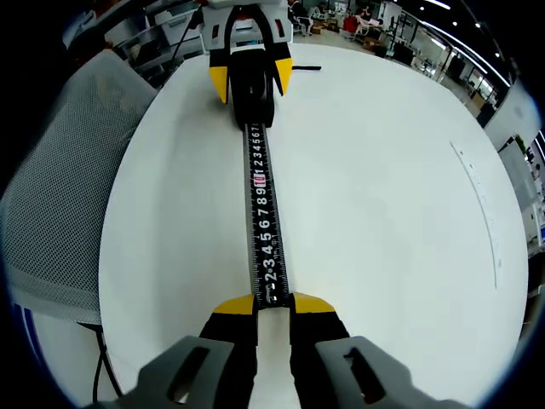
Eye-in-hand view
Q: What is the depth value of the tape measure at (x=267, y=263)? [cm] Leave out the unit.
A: 12
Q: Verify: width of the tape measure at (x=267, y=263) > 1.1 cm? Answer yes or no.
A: yes
